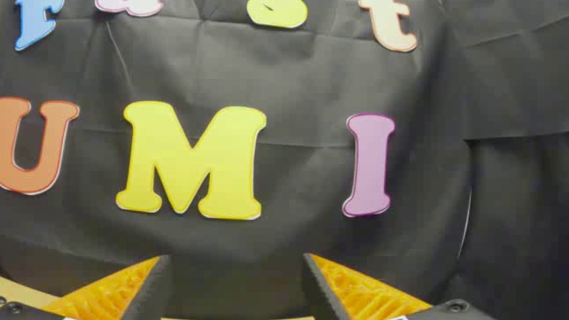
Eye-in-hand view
> Depth to point <338, 249>, please. (in inches) Round it.
roughly 28in
> How far back from the lens is point <467, 90>, in inches? Round it.
roughly 35in
> Could you work out the distance between point <417, 66> and point <243, 206>, in inches? Round it.
roughly 30in
> Estimate the distance from the camera to point <243, 206>. (in inches) Round it.
roughly 26in
> What's the depth to point <456, 252>, in inches? Round it.
roughly 33in
